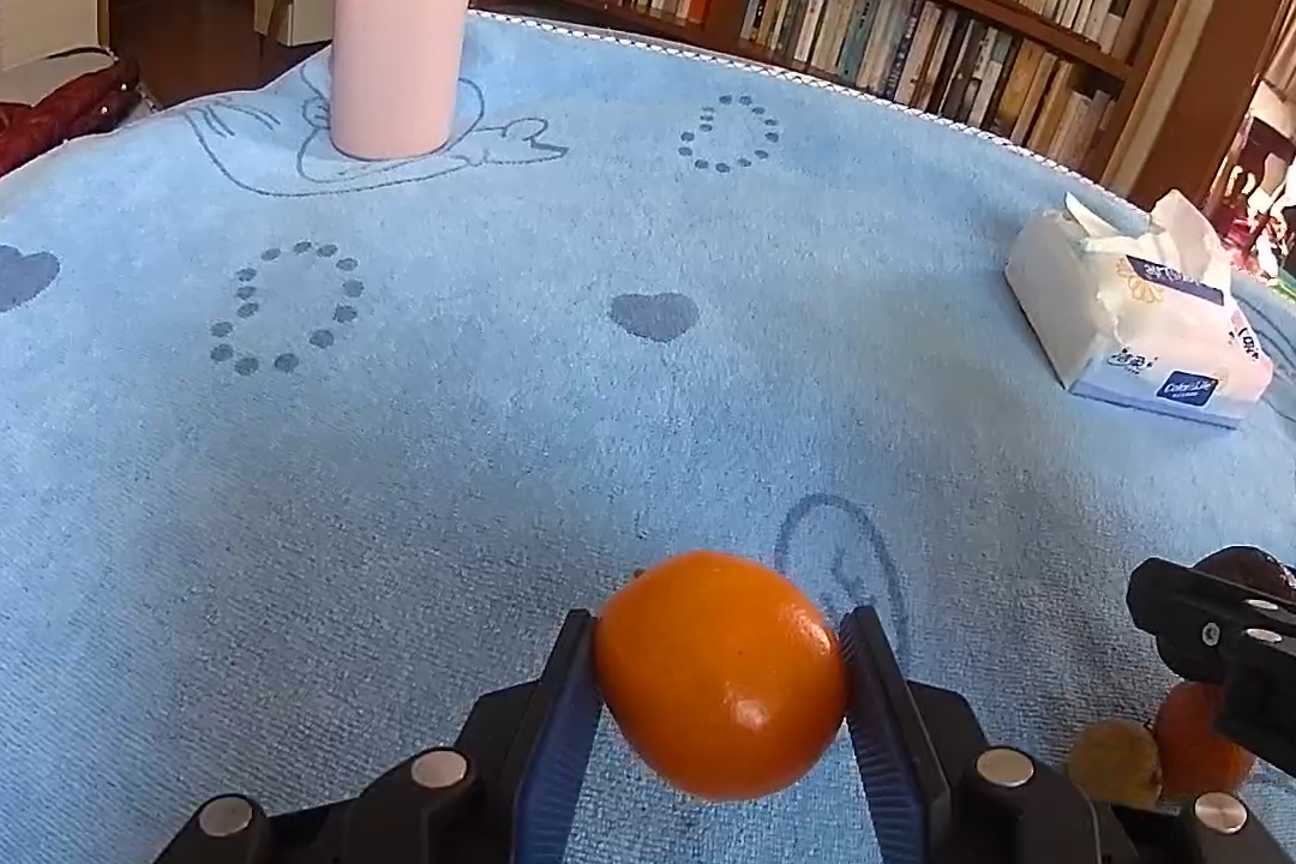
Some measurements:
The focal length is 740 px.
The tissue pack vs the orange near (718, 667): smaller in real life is the orange.
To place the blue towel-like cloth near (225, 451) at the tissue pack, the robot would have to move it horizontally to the right in the image.
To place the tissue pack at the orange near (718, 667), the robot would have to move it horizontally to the left in the image.
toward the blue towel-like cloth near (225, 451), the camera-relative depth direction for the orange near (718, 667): farther
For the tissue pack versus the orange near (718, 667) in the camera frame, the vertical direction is up.
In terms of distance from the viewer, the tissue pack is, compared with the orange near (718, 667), farther.
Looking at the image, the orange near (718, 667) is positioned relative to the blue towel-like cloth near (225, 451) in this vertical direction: down.
